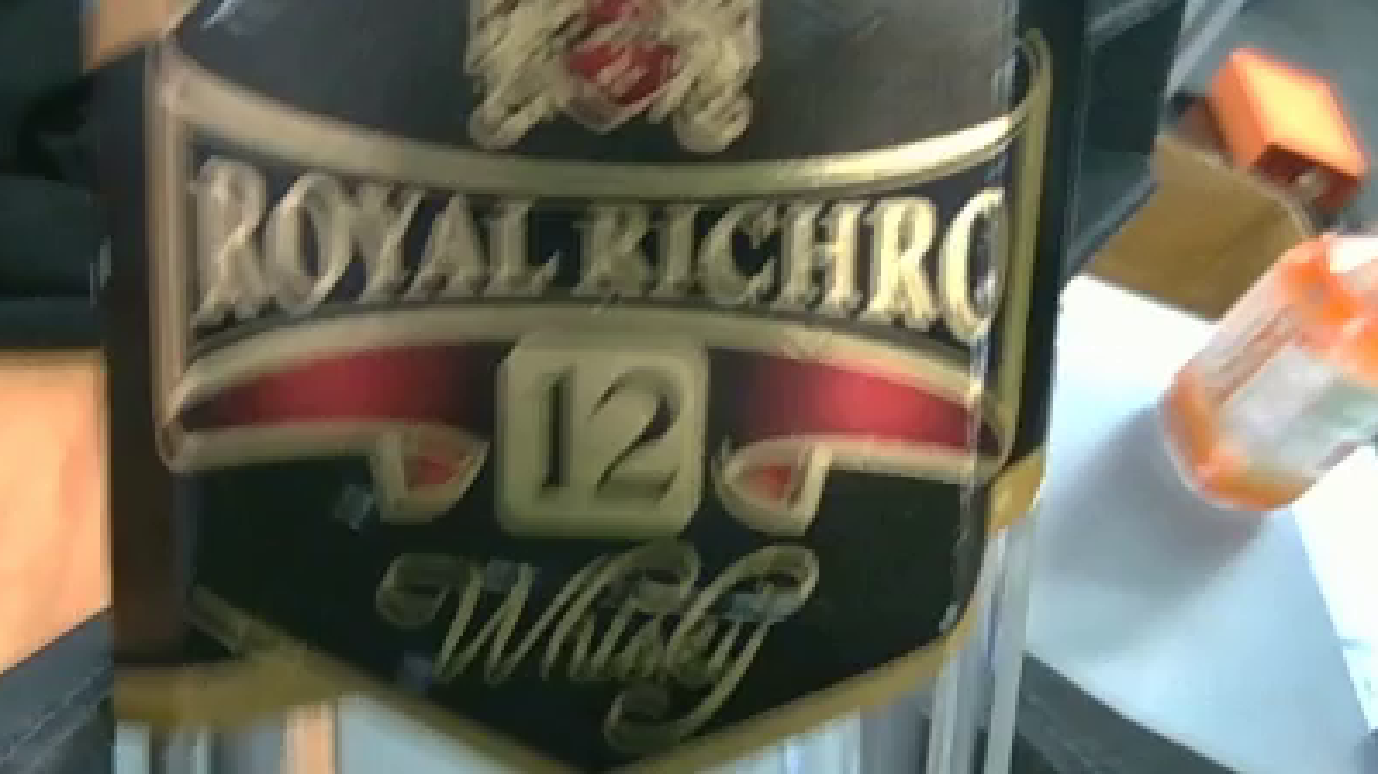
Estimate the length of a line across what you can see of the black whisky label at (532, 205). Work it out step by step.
Real span ~ 5.8 cm
Opposite edges: (147, 168), (1044, 256)
Apparent span = sqrt((1044 - 147)**2 + (256 - 168)**2) = 901 px
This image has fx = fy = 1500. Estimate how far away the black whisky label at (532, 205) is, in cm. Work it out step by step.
Distance = focal length * real span / apparent span = 1500 * 5.8 / 901 = 9.7 cm
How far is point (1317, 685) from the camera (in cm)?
81.0
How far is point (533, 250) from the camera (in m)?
0.09
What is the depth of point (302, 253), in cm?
9.3
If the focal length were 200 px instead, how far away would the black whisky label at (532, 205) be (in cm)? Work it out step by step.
Distance = focal length * real span / apparent span = 200 * 5.8 / 901 = 1.3 cm
